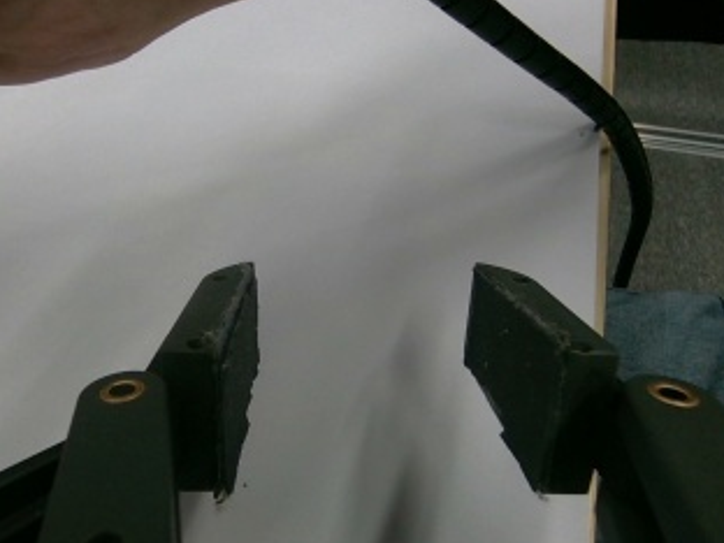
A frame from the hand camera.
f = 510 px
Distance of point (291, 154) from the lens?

8.6 inches

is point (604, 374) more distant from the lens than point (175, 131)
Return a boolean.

false

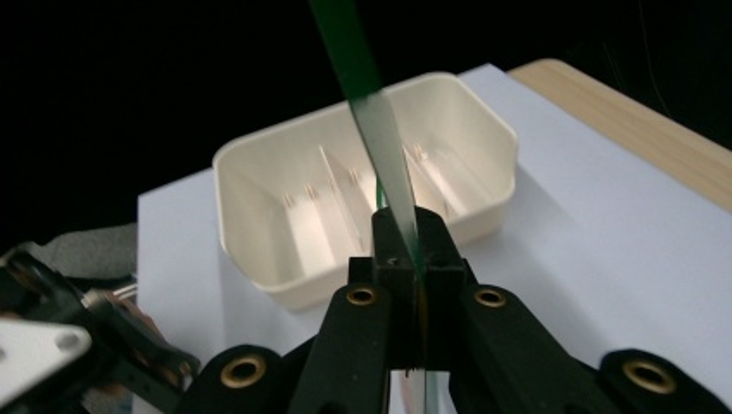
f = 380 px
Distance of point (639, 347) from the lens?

10.0 inches

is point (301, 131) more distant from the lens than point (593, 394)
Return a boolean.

true

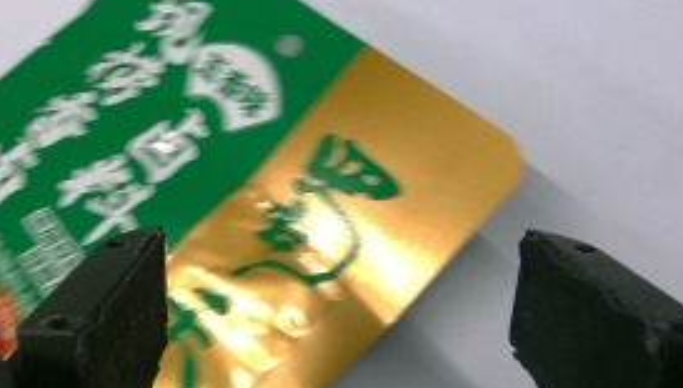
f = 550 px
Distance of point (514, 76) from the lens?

7.1 inches

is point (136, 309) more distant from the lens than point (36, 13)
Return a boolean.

false

